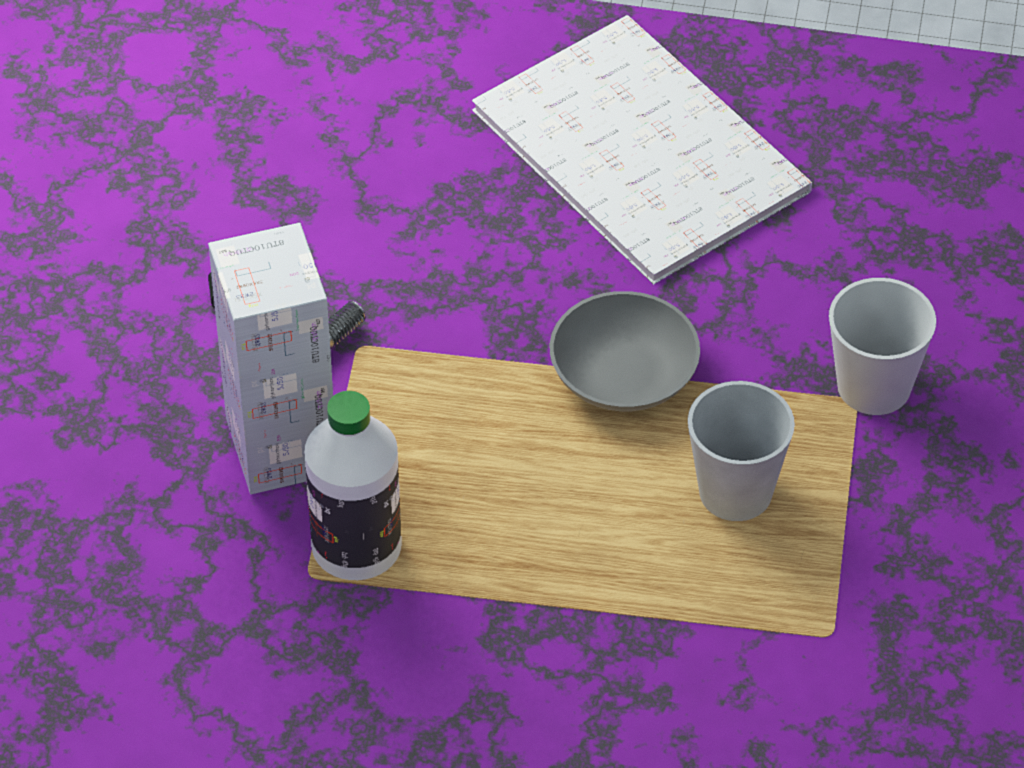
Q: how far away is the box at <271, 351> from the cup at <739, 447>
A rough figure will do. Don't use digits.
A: thirty-seven centimetres
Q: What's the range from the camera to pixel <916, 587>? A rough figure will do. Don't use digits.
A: two hundred sixty centimetres
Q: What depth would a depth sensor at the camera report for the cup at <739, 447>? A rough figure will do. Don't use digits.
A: two hundred sixty-five centimetres
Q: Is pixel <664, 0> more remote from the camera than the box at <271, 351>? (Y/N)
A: Y
